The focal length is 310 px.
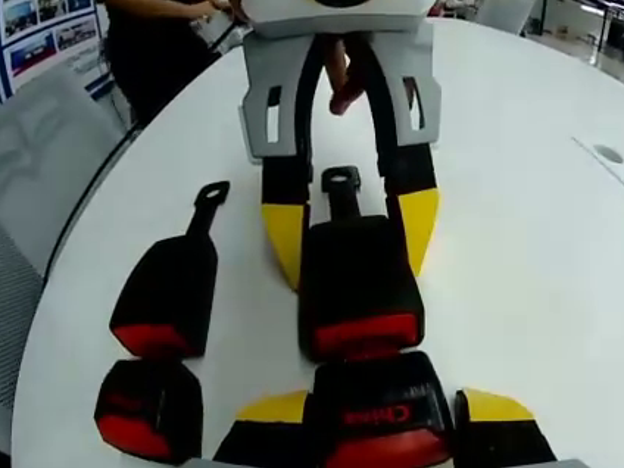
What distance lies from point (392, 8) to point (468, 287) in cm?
14.0

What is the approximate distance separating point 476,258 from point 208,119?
0.40 metres

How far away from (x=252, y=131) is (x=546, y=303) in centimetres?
17.5

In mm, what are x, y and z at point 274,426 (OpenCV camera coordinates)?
(-13, 55, 79)

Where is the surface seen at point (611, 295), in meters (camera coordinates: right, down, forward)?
(0.175, 0.033, 0.118)

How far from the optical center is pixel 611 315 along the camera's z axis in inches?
4.32

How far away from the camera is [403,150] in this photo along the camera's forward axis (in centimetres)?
14.0

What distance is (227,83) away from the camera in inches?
22.80

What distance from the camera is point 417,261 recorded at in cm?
15.3

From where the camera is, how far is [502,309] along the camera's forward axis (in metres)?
0.13

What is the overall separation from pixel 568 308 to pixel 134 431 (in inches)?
8.70

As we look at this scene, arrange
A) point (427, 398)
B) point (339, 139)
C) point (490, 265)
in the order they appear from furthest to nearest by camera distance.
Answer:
point (339, 139) > point (490, 265) > point (427, 398)

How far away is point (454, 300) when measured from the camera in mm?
145

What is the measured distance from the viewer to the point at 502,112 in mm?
308

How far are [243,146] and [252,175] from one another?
6.9 centimetres

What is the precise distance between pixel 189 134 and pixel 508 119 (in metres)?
0.40

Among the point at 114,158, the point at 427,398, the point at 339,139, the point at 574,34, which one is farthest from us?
the point at 574,34

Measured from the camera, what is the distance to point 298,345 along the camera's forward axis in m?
0.14

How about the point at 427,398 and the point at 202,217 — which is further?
the point at 202,217

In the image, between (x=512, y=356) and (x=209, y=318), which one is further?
(x=209, y=318)

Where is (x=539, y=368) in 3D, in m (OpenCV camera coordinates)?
(0.103, 0.062, 0.106)

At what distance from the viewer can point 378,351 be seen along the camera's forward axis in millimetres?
122
